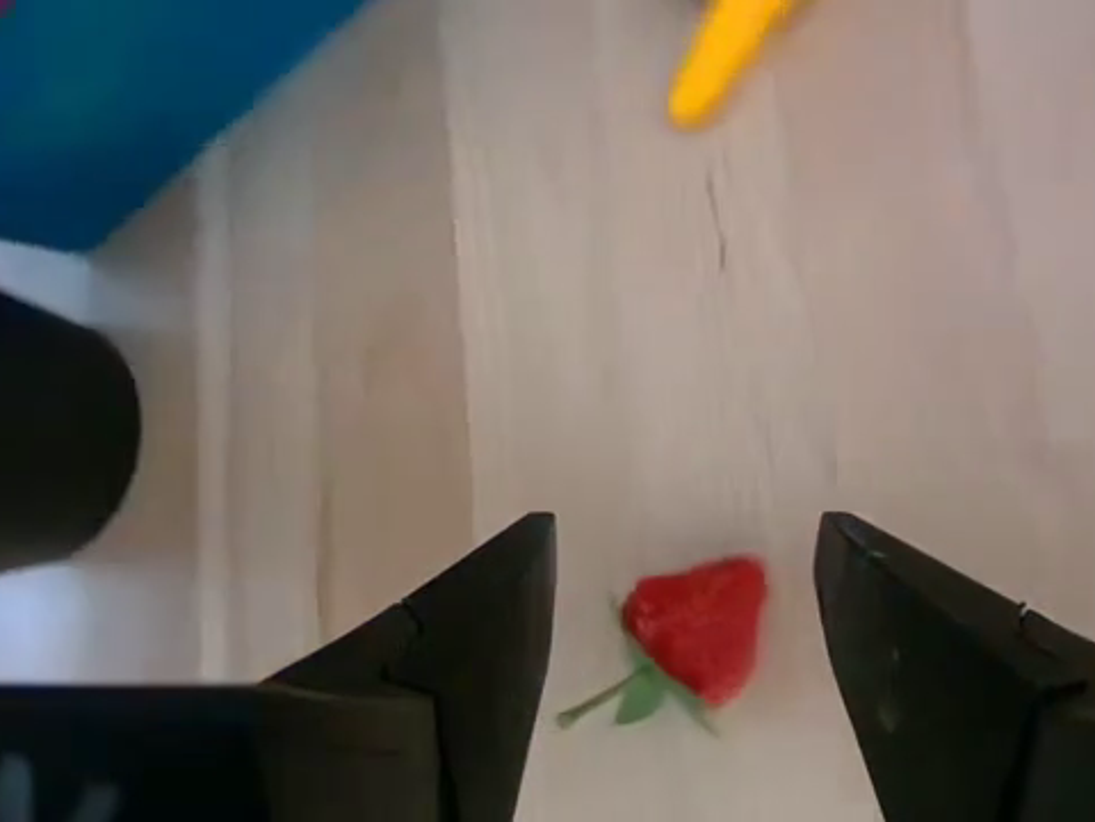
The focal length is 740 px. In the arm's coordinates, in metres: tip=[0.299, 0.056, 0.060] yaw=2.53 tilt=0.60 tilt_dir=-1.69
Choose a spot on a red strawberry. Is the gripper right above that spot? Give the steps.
Red strawberry: at (699, 629)
Spot straight below the gripper: (760, 548)
Offset right in the image ~ -0.013 m
Offset up in the image ~ -0.018 m
Image right, in the arm's axes = (cos(yaw), sin(yaw)) = (cos(2.53), sin(2.53)) = (-0.819, 0.574)
Image up, in the arm's axes = (-sin(yaw), cos(yaw)) = (-0.574, -0.819)
Move = offset right * image right + offset up * image up = -0.013 * (-0.819, 0.574) + (-0.018) * (-0.574, -0.819) = (0.021, 0.007) m
New position = tip + move = (0.299, 0.056) + (0.021, 0.007) = (0.320, 0.063) m
Distance to move = sqrt(0.021**2 + 0.007**2) = 0.022 m
Lined up (within 0.02 m)? 0.022 >= 0.02, so no
